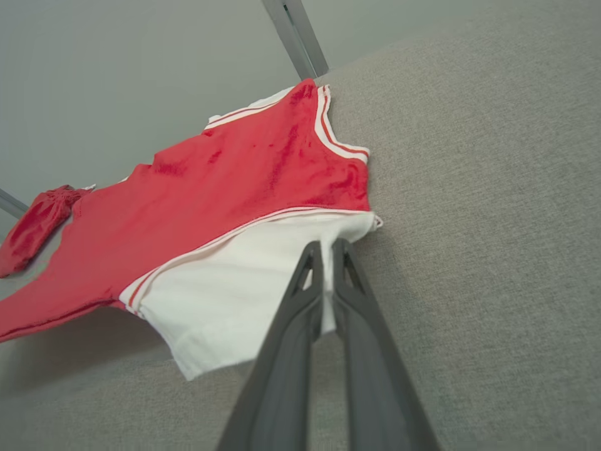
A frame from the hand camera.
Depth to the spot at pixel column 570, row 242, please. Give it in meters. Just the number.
0.153
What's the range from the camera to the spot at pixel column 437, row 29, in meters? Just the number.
0.351
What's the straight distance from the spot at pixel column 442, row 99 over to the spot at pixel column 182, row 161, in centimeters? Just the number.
28.9
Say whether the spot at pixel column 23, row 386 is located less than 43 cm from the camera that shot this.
Yes.
